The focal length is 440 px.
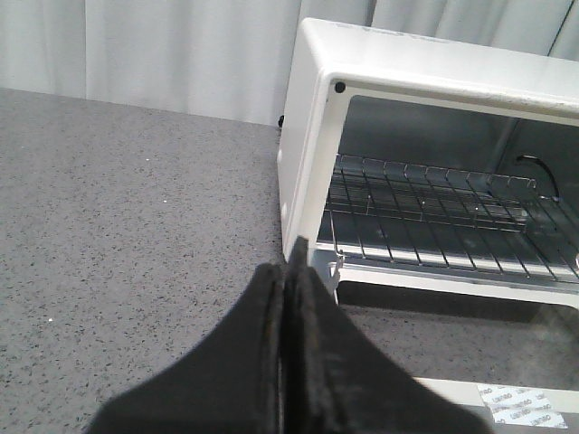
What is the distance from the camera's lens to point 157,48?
2.220 feet

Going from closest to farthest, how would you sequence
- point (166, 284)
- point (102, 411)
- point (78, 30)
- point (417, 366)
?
point (102, 411) → point (417, 366) → point (166, 284) → point (78, 30)

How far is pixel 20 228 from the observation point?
421 mm

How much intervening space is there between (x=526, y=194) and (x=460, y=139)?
0.103 m

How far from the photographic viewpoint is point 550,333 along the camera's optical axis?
1.348 ft

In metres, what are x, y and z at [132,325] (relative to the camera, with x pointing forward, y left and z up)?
(0.344, 0.122, -0.099)

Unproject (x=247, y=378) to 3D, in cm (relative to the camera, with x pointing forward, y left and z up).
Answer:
(6.5, 0.6, -2.6)

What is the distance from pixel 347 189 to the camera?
20.99 inches

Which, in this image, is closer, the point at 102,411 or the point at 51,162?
the point at 102,411

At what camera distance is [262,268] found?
118 mm

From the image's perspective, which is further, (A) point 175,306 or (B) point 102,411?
(A) point 175,306

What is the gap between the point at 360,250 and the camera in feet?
1.328

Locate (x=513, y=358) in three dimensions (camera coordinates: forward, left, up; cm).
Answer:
(37.6, -18.7, -13.6)

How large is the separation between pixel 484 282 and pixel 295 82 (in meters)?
0.269

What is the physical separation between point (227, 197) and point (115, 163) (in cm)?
15.1

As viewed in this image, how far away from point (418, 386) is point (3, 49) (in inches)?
31.01

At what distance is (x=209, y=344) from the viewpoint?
0.077m

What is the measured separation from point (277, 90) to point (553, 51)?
0.421m

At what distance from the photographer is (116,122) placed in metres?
0.656

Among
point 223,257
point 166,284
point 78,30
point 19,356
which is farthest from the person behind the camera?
point 78,30

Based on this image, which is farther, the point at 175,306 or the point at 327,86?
the point at 175,306

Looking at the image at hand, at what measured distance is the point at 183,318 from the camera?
35.8 cm

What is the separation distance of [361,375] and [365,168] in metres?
0.518
